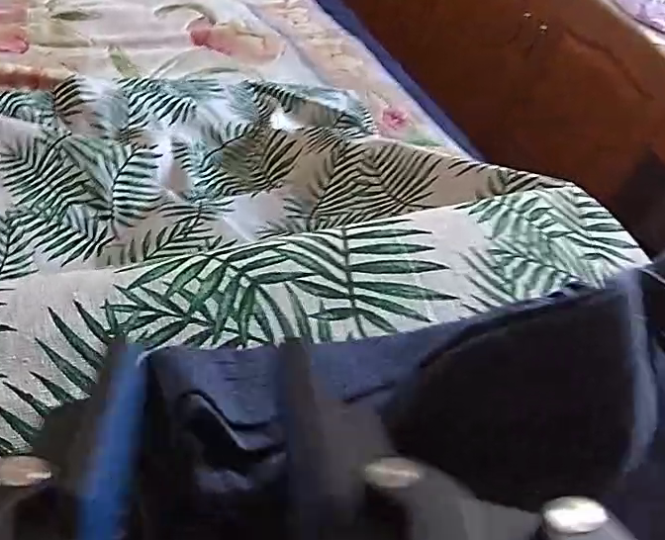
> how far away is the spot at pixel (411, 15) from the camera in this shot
153.7 cm.
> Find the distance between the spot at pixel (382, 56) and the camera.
107.1 cm.
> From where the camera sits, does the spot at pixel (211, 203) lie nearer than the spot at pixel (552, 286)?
No.
